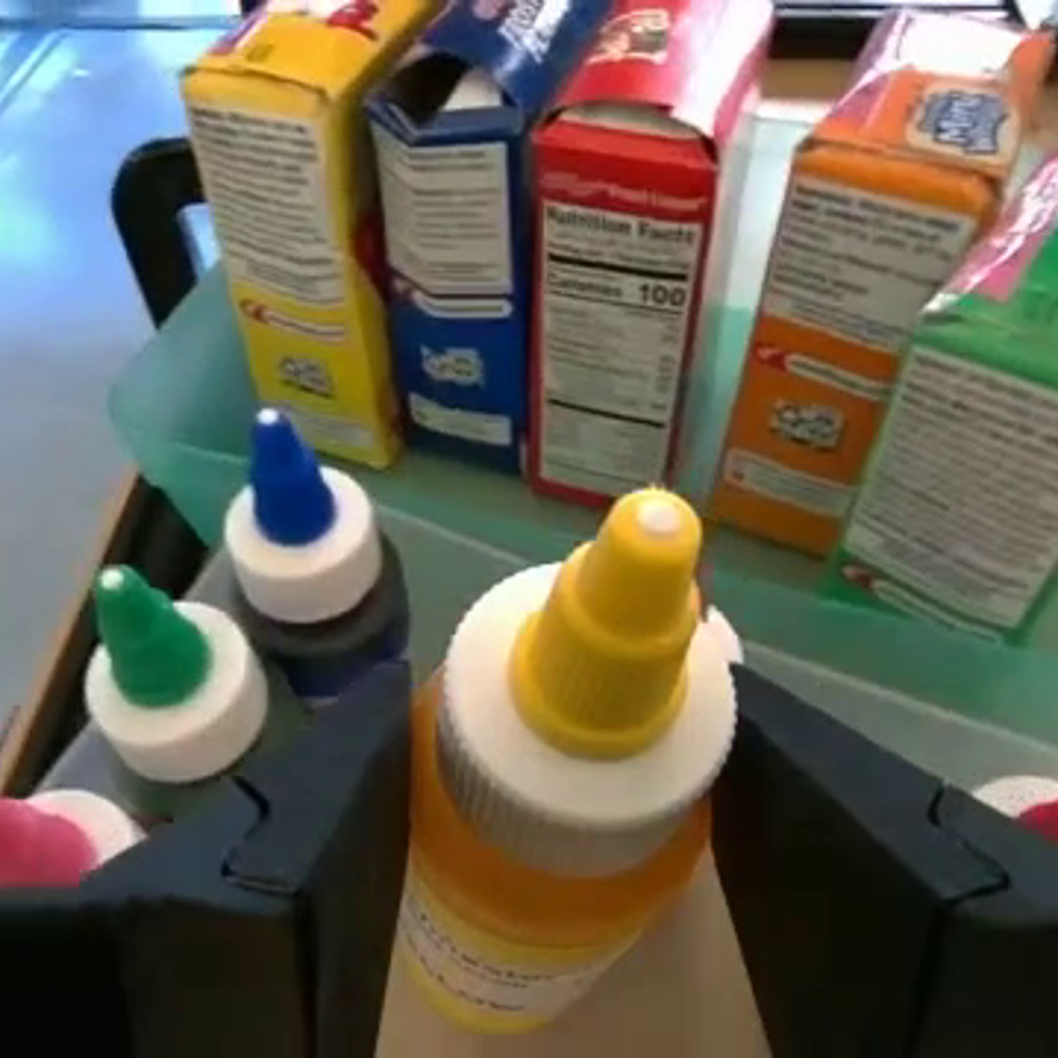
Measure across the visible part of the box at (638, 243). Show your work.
Physical span ~ 3.8 cm
Opposite edges: (540, 221), (703, 258)
Apparent span = sqrt((703 - 540)**2 + (258 - 221)**2) = 167 px
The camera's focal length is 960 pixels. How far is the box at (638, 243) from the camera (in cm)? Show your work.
Distance = focal length * physical span / apparent span = 960 * 3.8 / 167 = 21.8 cm
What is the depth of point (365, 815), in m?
0.075
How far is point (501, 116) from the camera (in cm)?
20.6
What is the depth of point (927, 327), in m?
0.161
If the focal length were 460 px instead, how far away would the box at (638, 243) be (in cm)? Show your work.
Distance = focal length * physical span / apparent span = 460 * 3.8 / 167 = 10.5 cm
